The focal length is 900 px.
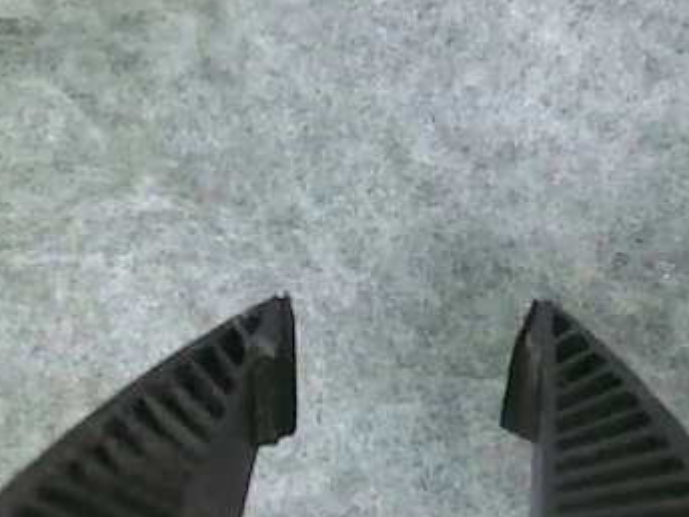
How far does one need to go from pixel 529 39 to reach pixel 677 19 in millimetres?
28

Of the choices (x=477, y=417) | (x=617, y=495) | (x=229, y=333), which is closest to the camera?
(x=617, y=495)

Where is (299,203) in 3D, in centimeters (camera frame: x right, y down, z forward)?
(-0.9, -1.0, 17.0)

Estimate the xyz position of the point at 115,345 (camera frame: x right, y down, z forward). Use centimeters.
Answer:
(-4.2, 1.6, 17.0)

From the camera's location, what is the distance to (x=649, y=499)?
0.315ft

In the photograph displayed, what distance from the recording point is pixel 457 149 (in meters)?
0.17

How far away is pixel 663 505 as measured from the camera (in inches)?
3.69

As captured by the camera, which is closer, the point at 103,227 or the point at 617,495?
the point at 617,495

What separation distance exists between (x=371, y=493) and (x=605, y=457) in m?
0.07

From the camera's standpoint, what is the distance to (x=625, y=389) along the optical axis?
112mm

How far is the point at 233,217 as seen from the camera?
0.560ft

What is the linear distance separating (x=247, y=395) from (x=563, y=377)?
0.04m

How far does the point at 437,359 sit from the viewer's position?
16.5 centimetres

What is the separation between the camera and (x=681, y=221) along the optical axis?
16.4 cm

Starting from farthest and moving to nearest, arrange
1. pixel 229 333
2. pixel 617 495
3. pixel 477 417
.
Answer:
1. pixel 477 417
2. pixel 229 333
3. pixel 617 495

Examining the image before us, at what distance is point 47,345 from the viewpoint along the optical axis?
0.561ft

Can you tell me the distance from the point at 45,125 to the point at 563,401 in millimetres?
114

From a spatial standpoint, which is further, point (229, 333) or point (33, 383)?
point (33, 383)

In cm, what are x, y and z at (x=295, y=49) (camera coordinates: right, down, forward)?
(-1.0, -4.1, 17.3)

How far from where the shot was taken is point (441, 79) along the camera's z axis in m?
0.17

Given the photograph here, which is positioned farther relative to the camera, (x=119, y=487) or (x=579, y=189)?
(x=579, y=189)

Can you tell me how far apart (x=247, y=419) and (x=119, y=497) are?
0.085 ft
